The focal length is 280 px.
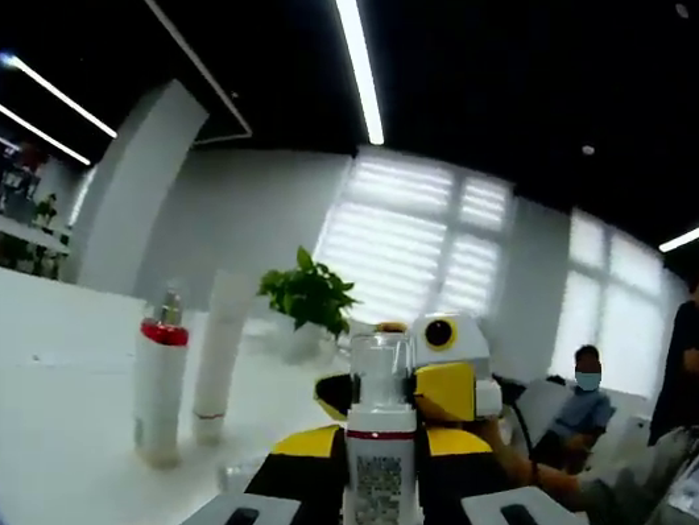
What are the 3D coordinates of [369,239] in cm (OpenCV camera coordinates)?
(18.7, -21.4, 258.7)

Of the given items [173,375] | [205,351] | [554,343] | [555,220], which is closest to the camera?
[173,375]

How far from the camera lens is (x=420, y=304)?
235.6 centimetres

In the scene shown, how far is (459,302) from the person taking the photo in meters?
2.300

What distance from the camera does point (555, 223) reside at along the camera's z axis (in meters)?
2.277

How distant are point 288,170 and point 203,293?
161.6 cm

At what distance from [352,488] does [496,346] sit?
2.484 metres

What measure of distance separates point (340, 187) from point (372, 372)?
9.067 feet

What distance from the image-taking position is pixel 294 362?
0.830m

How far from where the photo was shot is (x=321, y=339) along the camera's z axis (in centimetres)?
94.9

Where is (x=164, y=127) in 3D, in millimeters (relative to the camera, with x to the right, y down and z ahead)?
(-1829, -1388, 2071)

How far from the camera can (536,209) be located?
236.8 cm

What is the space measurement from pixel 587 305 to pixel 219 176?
440.5 centimetres

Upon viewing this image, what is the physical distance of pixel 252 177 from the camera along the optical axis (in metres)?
3.042

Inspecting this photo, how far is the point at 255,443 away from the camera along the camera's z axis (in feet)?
0.885

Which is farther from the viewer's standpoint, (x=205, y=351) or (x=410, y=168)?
(x=410, y=168)

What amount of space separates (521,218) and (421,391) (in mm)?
2874

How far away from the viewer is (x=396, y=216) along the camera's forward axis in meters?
2.605

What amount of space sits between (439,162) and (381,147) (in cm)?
63.5

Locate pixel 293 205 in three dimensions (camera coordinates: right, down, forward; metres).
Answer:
(-0.577, -0.596, 2.806)

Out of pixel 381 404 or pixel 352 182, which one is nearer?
pixel 381 404

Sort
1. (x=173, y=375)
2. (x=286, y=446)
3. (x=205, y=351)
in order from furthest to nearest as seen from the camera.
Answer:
(x=205, y=351), (x=173, y=375), (x=286, y=446)

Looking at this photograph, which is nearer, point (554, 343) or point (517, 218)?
point (554, 343)
